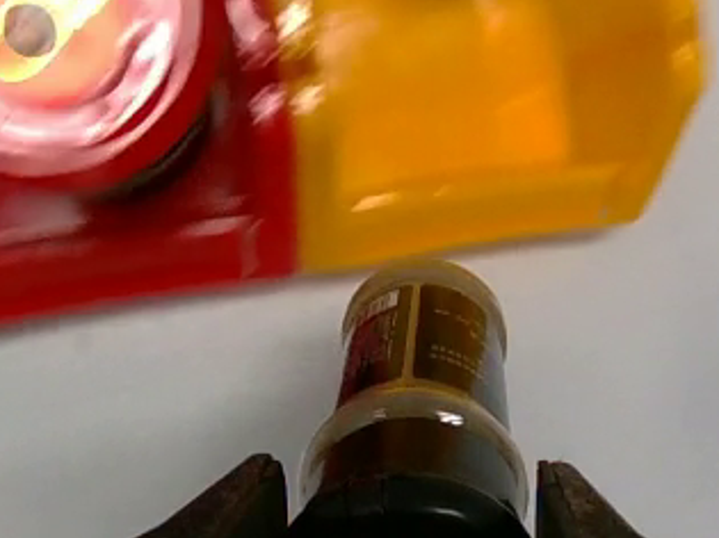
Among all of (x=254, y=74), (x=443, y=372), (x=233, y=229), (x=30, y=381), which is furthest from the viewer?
(x=30, y=381)

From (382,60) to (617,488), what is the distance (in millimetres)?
187

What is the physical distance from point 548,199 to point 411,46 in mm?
74

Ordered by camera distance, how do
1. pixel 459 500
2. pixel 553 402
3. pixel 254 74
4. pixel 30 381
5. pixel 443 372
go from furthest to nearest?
1. pixel 553 402
2. pixel 30 381
3. pixel 254 74
4. pixel 443 372
5. pixel 459 500

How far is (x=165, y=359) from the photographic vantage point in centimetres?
31.7

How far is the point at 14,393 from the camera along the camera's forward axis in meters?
0.311

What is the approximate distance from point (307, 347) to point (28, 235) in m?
0.099

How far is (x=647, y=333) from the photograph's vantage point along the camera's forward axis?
0.344 m

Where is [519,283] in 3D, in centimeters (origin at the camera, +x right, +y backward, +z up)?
(6.0, -33.5, -0.6)

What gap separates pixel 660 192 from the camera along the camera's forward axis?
1.120ft

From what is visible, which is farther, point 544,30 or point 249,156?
point 544,30

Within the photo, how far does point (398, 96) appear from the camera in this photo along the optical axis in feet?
1.052

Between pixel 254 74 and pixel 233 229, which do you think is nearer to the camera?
pixel 254 74

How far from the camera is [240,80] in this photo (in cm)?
24.3

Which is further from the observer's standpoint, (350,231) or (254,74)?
(350,231)

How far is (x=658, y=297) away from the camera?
0.344 metres

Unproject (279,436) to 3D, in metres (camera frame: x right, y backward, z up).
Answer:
(-0.029, -0.325, -0.061)

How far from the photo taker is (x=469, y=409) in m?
0.146

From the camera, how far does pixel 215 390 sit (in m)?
0.320

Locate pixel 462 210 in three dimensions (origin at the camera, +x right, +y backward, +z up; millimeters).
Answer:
(33, -287, 18)

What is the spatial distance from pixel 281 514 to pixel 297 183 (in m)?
0.132

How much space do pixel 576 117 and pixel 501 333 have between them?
0.140m

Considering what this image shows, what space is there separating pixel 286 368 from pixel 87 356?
67 millimetres
